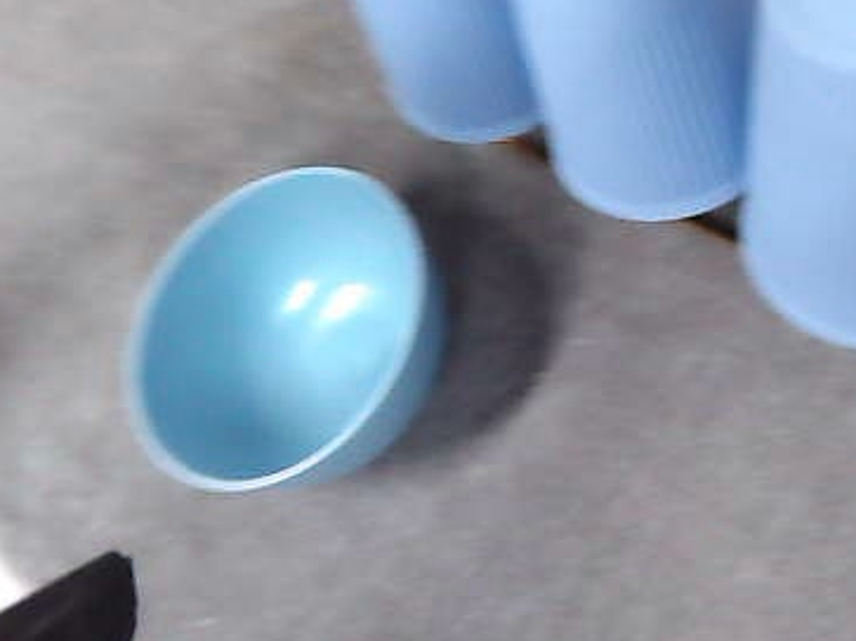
Work out how far the bowl near (288, 321) is from the camera's viewpoint.
[1] 42cm
[2] 22cm
1
Relative to my fingertips, how far to the side is the bowl near (288, 321)?
[1] left 9cm
[2] right 9cm
1
